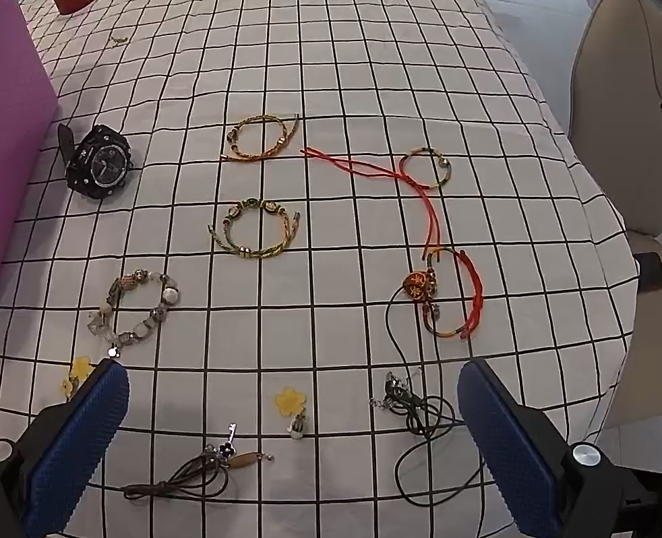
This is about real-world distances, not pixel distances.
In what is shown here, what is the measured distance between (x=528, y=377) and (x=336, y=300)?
16.3 centimetres

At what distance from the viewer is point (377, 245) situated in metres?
0.332

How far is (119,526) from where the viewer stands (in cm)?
23.0

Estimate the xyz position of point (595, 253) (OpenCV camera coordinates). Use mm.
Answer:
(253, -13, 336)

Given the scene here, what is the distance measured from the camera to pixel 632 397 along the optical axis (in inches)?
22.78

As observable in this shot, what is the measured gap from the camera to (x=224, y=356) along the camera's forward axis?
290 millimetres

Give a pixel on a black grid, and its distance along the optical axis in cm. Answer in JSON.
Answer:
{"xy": [359, 22], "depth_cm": 46.6}

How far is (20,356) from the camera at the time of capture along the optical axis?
0.277m

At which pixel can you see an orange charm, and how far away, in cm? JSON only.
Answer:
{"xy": [416, 286], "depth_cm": 30.7}

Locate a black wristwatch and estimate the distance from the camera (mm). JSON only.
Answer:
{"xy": [100, 167], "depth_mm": 317}

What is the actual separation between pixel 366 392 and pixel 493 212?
0.194m

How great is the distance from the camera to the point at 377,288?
1.037ft

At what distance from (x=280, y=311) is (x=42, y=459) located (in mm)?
244

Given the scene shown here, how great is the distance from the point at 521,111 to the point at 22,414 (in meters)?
0.574

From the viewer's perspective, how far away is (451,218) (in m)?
0.345

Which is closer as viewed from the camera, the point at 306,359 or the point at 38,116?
the point at 306,359

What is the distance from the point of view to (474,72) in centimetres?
43.2

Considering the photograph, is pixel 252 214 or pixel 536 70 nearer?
pixel 252 214

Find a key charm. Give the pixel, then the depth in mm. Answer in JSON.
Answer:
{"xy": [197, 467], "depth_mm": 255}

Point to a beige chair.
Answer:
[656, 116]

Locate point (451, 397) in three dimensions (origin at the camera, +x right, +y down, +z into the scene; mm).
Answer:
(88, 93, 283)

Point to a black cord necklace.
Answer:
[416,420]

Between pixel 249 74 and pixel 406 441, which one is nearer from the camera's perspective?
pixel 406 441
